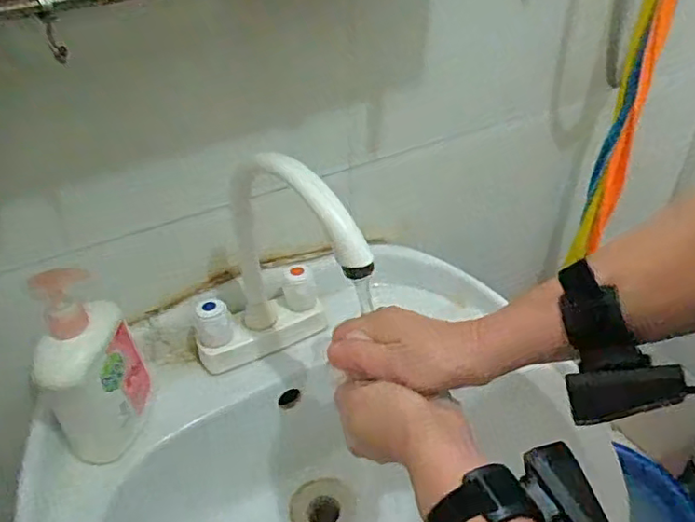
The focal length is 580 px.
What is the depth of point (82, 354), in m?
0.470
